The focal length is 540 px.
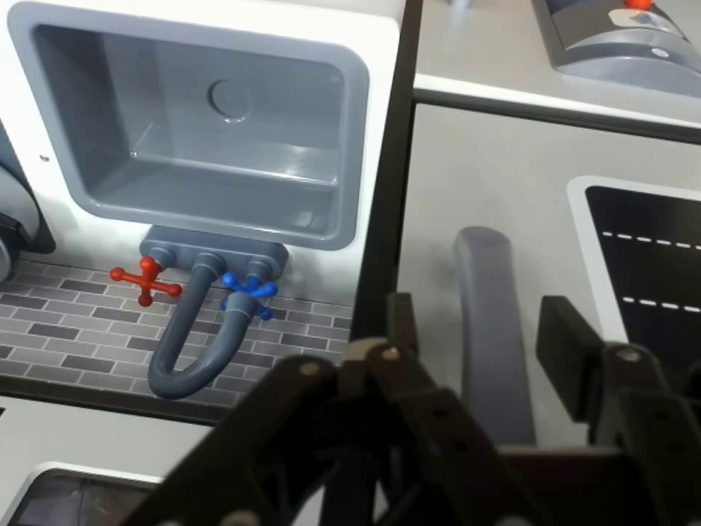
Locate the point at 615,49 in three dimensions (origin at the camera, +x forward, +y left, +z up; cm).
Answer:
(31.5, -16.0, 12.9)

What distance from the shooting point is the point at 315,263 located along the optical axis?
511 millimetres

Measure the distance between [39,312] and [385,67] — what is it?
15.57 inches

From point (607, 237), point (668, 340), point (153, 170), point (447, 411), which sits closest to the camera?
point (447, 411)

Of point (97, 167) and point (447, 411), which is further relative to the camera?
point (97, 167)

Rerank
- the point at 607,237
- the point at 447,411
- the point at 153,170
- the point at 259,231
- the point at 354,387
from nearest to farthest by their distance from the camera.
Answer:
1. the point at 447,411
2. the point at 354,387
3. the point at 607,237
4. the point at 259,231
5. the point at 153,170

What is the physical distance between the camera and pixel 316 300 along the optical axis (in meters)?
0.55

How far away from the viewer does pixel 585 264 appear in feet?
0.69

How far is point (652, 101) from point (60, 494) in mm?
403

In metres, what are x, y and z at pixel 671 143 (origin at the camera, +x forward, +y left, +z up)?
(0.278, -0.172, 0.064)

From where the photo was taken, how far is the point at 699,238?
22.3 centimetres

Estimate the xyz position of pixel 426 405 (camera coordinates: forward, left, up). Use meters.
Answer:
(0.098, -0.014, -0.026)

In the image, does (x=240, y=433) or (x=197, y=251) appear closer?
(x=240, y=433)

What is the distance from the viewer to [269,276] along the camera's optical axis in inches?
19.25

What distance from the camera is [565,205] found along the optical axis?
0.776ft

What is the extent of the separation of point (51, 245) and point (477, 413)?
1.722 ft

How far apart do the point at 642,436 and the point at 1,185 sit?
526mm

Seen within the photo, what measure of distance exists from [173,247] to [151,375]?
0.14 meters

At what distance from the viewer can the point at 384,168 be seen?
0.816ft

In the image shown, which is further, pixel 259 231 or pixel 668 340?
pixel 259 231

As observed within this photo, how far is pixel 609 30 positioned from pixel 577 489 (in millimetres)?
323

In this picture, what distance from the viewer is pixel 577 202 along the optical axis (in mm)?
238

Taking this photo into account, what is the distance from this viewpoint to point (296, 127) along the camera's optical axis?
0.49 meters
